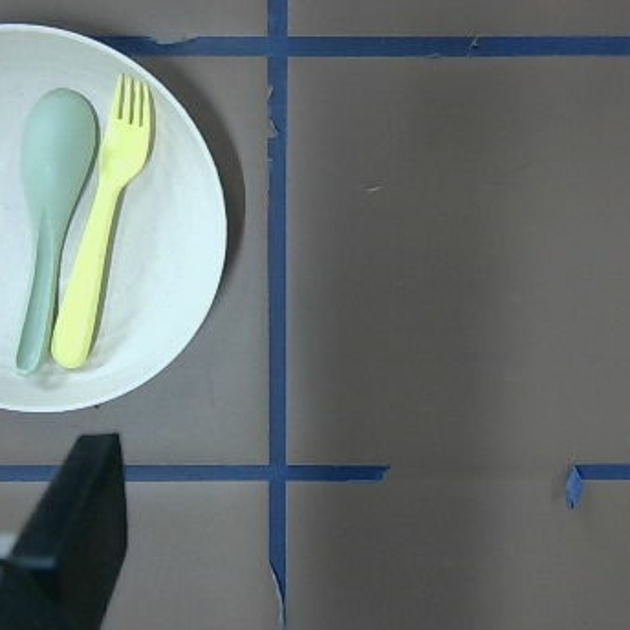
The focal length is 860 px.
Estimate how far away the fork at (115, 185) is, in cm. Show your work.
Real size ~ 15.5 cm
Endpoints: (66, 369), (142, 84)
Size in the image = sqrt((142 - 66)**2 + (369 - 84)**2) = 295 px
Distance from the camera = focal length * real size / size in the image = 860 * 15.5 / 295 = 45.2 cm
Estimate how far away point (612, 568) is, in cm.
50.2
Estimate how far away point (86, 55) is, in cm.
41.9
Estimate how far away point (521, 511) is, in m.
0.49
